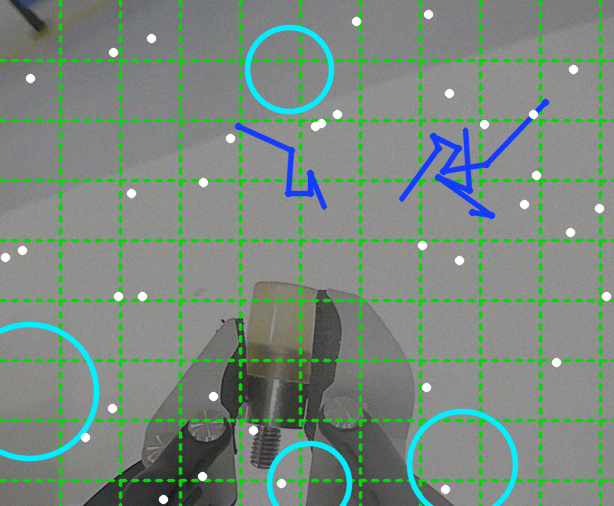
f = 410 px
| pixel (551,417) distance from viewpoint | 176 mm. |
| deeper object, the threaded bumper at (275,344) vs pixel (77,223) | Pixel (77,223). |
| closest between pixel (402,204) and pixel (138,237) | Pixel (402,204). |
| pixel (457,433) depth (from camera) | 184 mm. |
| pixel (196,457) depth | 74 mm. |
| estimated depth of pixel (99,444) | 244 mm. |
